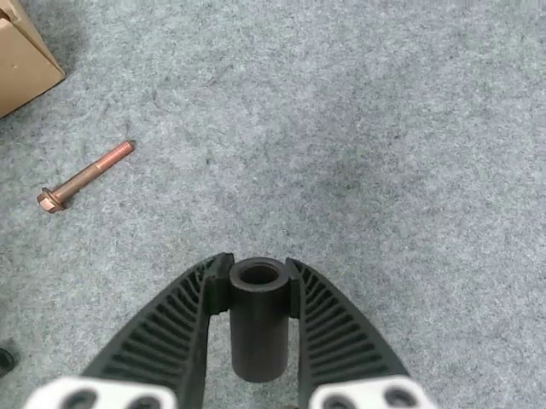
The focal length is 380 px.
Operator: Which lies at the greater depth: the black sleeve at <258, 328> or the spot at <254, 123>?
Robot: The spot at <254, 123>.
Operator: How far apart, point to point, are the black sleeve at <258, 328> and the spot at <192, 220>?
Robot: 171 mm.
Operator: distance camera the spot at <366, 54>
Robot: 316 mm.
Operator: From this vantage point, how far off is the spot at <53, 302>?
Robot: 269 mm.
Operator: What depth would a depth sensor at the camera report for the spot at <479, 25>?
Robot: 323 mm.
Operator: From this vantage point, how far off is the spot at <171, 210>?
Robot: 285 mm.
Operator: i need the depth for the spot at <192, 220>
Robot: 283 mm.
